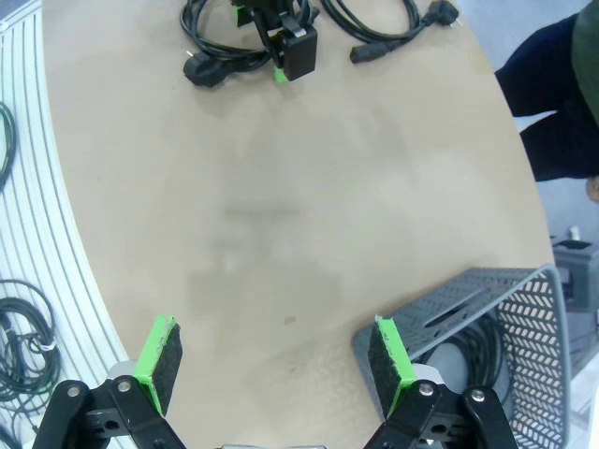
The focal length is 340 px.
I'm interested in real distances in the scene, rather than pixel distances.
Measured point to point, the spot at pixel column 338, row 328 and the spot at pixel column 171, row 88 are 13 inches apart.
The spot at pixel column 63, row 120 lies at roughly 13 inches from the camera.
Taking depth into account, the spot at pixel column 108, row 228 and the spot at pixel column 114, row 407 are 12 inches apart.
In this photo, of the spot at pixel column 108, row 228 and the spot at pixel column 114, row 407, the more distant one is the spot at pixel column 108, row 228.
Measured in 3D, the distance from the spot at pixel column 565, row 91 to the spot at pixel column 63, row 120 is 35 inches.
